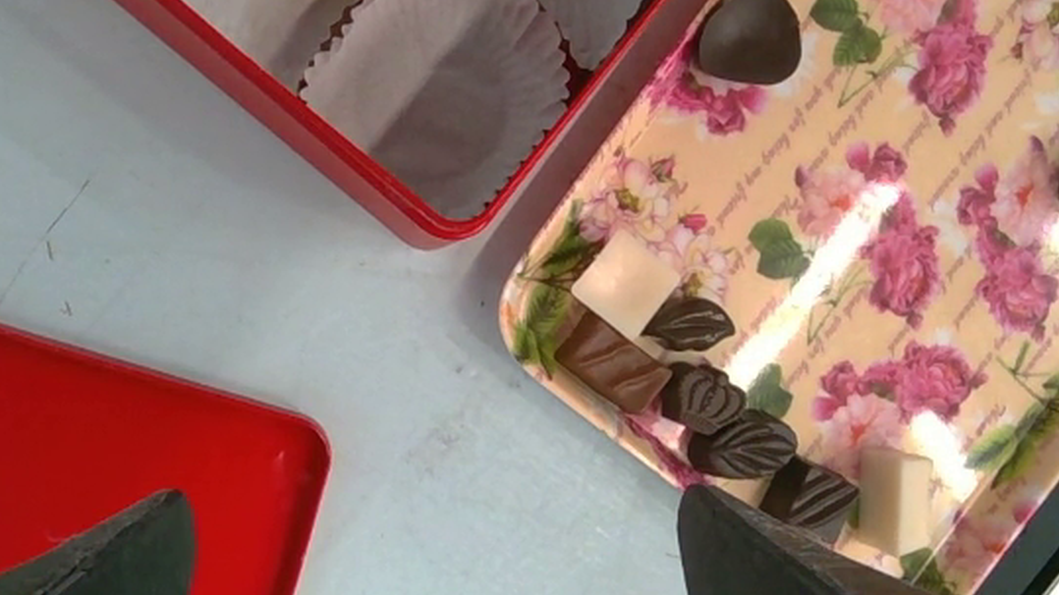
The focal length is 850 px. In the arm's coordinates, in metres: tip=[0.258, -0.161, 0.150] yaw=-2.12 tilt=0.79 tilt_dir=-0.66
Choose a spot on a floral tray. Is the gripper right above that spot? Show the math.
Floral tray: at (955, 311)
Going straight down, the gripper lands at: (386, 411)
Offset right in the image ≈ 0.211 m
Offset up in the image ≈ 0.035 m
Image right, in the arm's axes = (cos(yaw), sin(yaw)) = (cos(-2.12), sin(-2.12)) = (-0.522, -0.853)
Image up, in the arm's axes = (-sin(yaw), cos(yaw)) = (0.853, -0.522)
Move = offset right × image right + offset up × image up = 0.211 × (-0.522, -0.853) + 0.035 × (0.853, -0.522) = (-0.080, -0.198) m
Target = tip + move = (0.258, -0.161) + (-0.080, -0.198) = (0.178, -0.359) m
Distance to move = √((-0.080)² + (-0.198)²) = 0.214 m
Lined up (within 0.02 m)? 0.214 ≥ 0.02, so no
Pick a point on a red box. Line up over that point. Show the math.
Red box: at (331, 144)
Going straight down, the gripper lands at: (386, 411)
Offset right in the image ≈ -0.017 m
Offset up in the image ≈ 0.078 m
Image right, in the arm's axes = (cos(yaw), sin(yaw)) = (cos(-2.12), sin(-2.12)) = (-0.522, -0.853)
Image up, in the arm's axes = (-sin(yaw), cos(yaw)) = (0.853, -0.522)
Move = offset right × image right + offset up × image up = -0.017 × (-0.522, -0.853) + 0.078 × (0.853, -0.522) = (0.075, -0.026) m
Target = tip + move = (0.258, -0.161) + (0.075, -0.026) = (0.333, -0.187) m
Distance to move = √(0.075² + (-0.026)²) = 0.079 m
Lined up before moving (within 0.02 m)? 0.079 ≥ 0.02, so no
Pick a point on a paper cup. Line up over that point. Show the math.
Paper cup: at (435, 79)
Going straight down, the gripper lands at: (386, 411)
Offset right in the image ≈ 0.016 m
Offset up in the image ≈ 0.110 m
Image right, in the arm's axes = (cos(yaw), sin(yaw)) = (cos(-2.12), sin(-2.12)) = (-0.522, -0.853)
Image up, in the arm's axes = (-sin(yaw), cos(yaw)) = (0.853, -0.522)
Move = offset right × image right + offset up × image up = 0.016 × (-0.522, -0.853) + 0.110 × (0.853, -0.522) = (0.085, -0.071) m
Target = tip + move = (0.258, -0.161) + (0.085, -0.071) = (0.343, -0.232) m
Distance to move = √(0.085² + (-0.071)²) = 0.111 m
Lined up before moving (within 0.02 m)? 0.111 ≥ 0.02, so no
